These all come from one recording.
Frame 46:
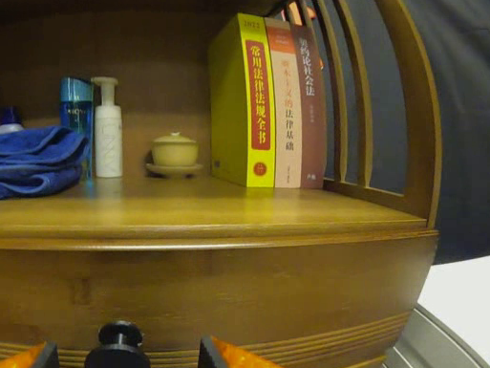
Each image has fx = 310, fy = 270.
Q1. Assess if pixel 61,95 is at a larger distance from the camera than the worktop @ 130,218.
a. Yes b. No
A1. a

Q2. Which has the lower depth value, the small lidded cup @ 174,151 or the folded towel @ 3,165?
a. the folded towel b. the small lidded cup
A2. a

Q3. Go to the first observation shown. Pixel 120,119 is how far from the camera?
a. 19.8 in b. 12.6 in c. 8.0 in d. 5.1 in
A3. a

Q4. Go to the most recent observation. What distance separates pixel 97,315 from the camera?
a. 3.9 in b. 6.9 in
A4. b

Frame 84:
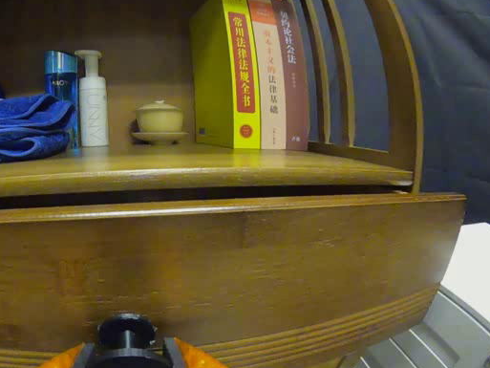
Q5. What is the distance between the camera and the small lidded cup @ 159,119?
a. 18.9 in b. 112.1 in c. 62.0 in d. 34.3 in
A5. a

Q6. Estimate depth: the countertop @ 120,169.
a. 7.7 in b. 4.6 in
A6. a

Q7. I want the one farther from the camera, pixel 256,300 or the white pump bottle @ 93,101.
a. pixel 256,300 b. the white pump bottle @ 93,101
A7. b

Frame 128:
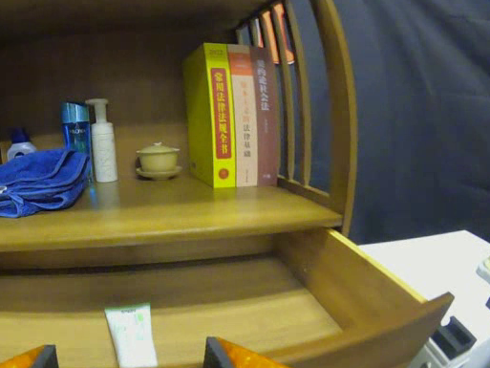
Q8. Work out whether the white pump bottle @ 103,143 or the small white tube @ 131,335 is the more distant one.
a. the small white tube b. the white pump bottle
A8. b

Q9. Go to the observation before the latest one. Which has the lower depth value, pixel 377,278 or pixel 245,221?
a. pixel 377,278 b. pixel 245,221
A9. b

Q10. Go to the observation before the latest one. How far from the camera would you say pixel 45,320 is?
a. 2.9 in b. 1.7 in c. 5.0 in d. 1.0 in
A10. c

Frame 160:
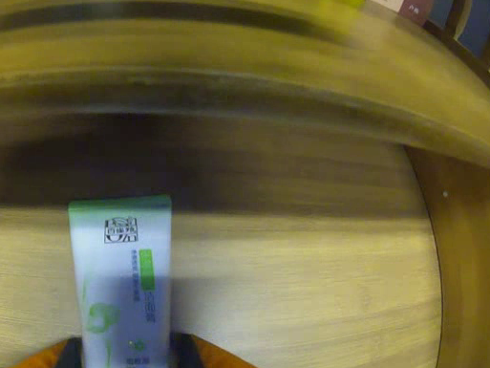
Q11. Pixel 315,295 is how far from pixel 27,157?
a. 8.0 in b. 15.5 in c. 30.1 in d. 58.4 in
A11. a

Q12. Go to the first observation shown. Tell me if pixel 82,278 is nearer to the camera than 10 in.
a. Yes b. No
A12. a

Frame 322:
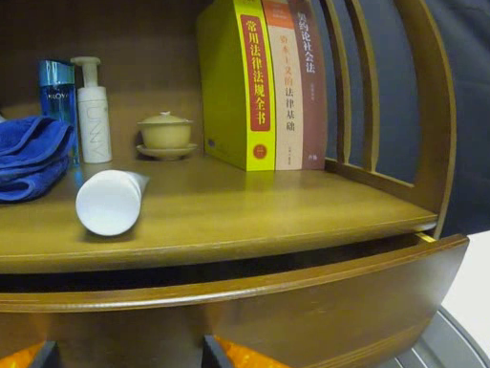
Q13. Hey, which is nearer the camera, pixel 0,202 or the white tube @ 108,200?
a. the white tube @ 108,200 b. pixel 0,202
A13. a

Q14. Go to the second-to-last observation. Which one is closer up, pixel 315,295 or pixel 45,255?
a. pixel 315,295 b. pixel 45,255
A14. b

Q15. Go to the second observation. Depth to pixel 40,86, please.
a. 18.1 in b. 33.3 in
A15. a

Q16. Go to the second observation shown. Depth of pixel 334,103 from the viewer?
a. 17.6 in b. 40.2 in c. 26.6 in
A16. a

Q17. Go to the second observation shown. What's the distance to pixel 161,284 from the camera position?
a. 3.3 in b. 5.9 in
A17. b

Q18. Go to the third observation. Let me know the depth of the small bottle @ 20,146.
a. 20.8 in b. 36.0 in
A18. a

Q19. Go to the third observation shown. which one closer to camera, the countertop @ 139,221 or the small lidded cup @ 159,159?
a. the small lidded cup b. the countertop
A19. b

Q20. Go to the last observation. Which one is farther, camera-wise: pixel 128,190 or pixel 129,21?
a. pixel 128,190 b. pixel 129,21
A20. b

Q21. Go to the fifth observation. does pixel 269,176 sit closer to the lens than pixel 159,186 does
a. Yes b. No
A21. b

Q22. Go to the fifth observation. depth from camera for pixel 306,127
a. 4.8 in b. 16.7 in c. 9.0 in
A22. b

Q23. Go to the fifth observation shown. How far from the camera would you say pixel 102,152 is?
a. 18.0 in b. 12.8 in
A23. a

